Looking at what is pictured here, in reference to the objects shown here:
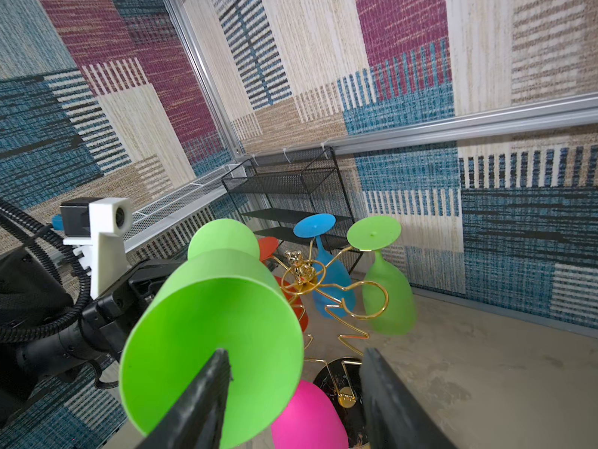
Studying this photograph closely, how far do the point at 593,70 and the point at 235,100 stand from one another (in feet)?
2.372

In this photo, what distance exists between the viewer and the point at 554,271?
0.472 metres

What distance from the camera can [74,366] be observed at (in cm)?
25.5

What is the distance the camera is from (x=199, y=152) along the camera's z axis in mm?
784

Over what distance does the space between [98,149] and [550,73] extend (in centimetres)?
86.6

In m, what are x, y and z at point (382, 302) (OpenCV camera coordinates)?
(0.126, 0.110, 0.387)

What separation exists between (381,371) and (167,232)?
0.766m

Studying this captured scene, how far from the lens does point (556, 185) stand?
410 mm

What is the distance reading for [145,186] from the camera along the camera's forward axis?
26.82 inches

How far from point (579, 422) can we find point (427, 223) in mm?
358

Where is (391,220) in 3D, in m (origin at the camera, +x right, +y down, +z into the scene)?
(0.135, -0.005, 0.370)

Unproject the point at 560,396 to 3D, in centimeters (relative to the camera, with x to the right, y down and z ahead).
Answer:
(40.3, 24.6, 39.6)

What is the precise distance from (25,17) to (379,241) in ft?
2.616

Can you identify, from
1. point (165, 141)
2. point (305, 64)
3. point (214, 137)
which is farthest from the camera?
point (214, 137)

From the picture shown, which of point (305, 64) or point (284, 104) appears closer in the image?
point (305, 64)

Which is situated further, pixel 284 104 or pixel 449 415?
pixel 284 104

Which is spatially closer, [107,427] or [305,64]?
[305,64]

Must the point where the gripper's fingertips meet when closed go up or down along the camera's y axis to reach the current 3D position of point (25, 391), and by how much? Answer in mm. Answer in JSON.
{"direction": "down", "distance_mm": 100}

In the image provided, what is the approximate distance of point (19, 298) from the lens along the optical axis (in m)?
0.223

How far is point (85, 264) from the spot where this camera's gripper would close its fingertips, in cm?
24.6

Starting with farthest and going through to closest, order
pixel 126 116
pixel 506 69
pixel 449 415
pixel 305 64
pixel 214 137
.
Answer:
pixel 214 137, pixel 126 116, pixel 305 64, pixel 449 415, pixel 506 69

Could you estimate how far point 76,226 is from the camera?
22.6 centimetres

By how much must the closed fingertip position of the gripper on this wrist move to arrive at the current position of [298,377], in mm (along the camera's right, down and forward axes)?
(2, 13, 16)

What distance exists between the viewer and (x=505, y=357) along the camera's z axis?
46.2cm

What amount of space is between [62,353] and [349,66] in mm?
584

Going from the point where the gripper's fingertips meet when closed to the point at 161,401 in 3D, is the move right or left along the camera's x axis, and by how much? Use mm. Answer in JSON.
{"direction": "left", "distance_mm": 61}

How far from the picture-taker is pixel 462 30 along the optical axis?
37.5 centimetres
